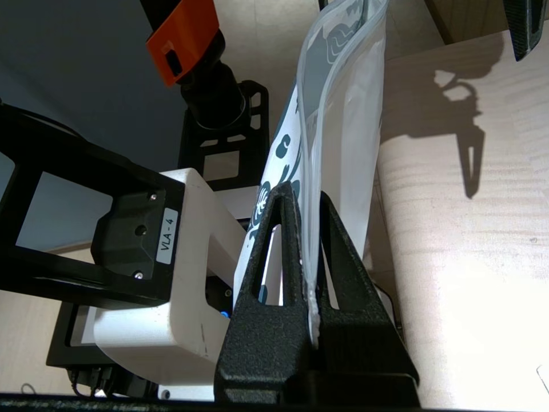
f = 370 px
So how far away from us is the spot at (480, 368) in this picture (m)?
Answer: 0.280 meters
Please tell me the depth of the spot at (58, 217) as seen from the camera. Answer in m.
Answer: 1.314 meters
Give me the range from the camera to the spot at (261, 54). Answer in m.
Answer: 1.657 meters
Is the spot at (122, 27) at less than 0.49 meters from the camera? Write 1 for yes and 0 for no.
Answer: 0
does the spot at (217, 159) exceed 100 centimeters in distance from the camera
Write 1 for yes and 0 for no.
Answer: 0
